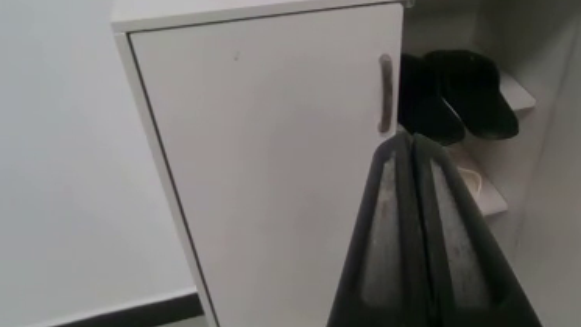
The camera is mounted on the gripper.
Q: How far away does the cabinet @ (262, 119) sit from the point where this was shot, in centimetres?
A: 48.5 centimetres
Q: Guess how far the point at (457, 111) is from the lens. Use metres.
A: 0.628 metres
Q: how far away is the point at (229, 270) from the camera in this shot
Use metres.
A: 0.600 metres
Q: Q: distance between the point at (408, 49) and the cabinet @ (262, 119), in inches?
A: 15.0 inches
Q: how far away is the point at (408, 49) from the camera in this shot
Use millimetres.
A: 776 millimetres
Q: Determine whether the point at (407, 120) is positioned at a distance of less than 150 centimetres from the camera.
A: yep
